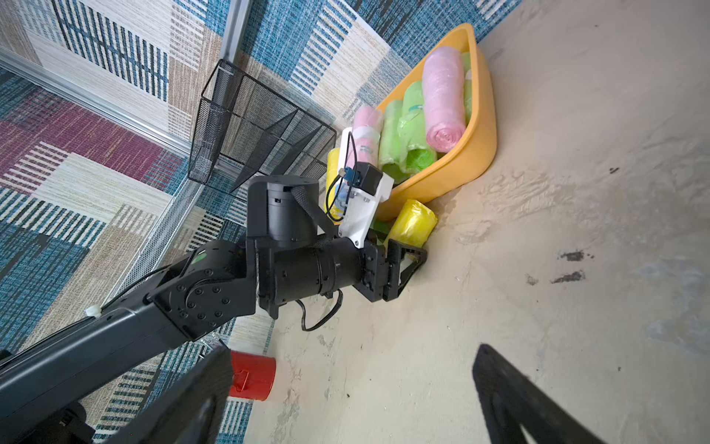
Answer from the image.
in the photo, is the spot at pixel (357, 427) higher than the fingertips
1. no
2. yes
1
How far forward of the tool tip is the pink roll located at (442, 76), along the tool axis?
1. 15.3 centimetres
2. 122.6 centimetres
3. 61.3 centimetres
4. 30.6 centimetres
4
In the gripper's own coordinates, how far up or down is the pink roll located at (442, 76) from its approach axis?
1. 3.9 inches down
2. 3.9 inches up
2
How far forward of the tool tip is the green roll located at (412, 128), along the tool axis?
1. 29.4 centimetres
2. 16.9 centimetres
1
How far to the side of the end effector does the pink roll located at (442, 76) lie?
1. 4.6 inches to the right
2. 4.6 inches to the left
1
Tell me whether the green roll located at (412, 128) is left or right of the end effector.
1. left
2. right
2
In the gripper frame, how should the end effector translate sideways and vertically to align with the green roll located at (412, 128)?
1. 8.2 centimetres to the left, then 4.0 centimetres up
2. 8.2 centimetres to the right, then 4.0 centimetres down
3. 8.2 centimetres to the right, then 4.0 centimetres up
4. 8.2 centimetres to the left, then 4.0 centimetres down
3
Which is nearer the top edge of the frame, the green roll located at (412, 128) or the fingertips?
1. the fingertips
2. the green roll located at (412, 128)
2
